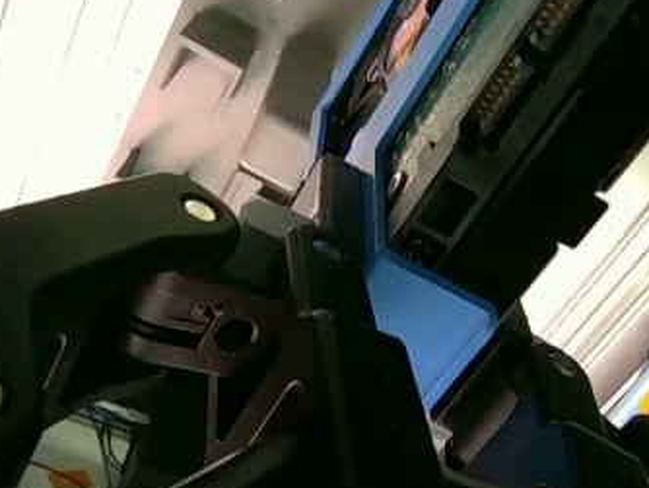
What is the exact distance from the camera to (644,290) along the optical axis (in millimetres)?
515

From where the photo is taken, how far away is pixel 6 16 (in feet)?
1.479

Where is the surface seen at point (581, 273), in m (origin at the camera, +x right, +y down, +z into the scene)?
(0.172, 0.020, 0.510)

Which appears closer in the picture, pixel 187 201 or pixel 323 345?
pixel 323 345

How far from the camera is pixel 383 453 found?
0.078 metres

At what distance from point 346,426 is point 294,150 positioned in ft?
0.823

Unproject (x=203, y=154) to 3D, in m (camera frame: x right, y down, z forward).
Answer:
(-0.073, -0.054, 0.473)

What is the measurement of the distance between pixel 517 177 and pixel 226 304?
5.1 centimetres

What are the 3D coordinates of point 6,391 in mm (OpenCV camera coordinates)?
(-29, 14, 70)

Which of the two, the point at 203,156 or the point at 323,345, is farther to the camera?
the point at 203,156

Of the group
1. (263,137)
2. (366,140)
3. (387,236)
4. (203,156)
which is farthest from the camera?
(203,156)

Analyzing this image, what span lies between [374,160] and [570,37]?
0.050 metres

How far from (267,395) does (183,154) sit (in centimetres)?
39.0

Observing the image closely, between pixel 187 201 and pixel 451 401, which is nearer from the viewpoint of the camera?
pixel 187 201

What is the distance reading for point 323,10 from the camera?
1.412 ft

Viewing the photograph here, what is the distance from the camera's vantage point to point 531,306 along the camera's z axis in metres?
0.524

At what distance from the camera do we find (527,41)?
11.9cm

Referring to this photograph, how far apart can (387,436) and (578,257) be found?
45.2 centimetres

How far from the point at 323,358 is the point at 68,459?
5.230 feet

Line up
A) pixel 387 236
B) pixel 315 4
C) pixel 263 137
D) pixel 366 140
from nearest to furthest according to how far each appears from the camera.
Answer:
1. pixel 387 236
2. pixel 366 140
3. pixel 263 137
4. pixel 315 4

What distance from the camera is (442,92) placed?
14.5 cm

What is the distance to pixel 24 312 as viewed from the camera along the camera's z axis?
0.259ft

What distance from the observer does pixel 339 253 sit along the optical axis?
11.8 centimetres
